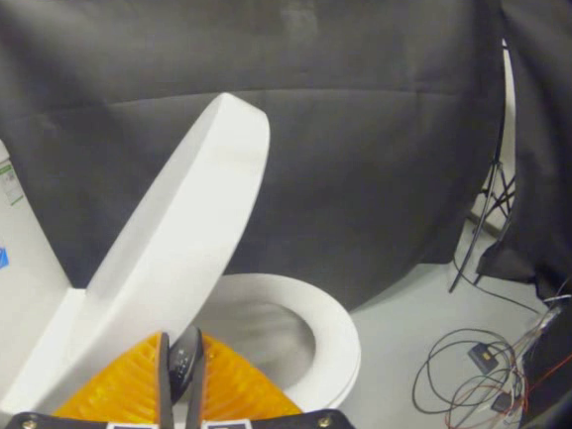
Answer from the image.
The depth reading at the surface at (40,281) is 37.5 cm.
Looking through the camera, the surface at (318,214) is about 73.3 cm away.
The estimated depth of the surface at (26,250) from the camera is 35.9 cm.
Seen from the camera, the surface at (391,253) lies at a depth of 82.9 cm.
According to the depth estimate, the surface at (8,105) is 49.3 cm from the camera.
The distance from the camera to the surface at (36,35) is 43.9 cm.
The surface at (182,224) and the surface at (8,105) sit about 72.8 cm from each other.
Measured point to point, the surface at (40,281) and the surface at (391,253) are 78.8 cm apart.
